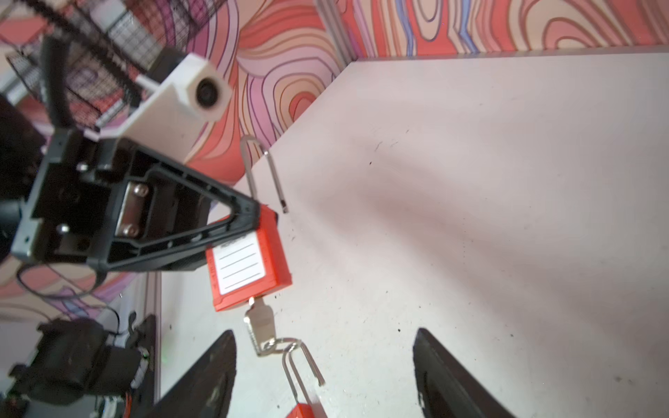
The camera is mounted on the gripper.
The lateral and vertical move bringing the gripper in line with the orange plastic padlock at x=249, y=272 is 36mm left and 5mm up.
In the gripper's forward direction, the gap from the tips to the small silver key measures 22mm.
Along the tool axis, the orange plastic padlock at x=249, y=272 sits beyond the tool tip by 33mm.
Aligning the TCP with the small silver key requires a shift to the left.
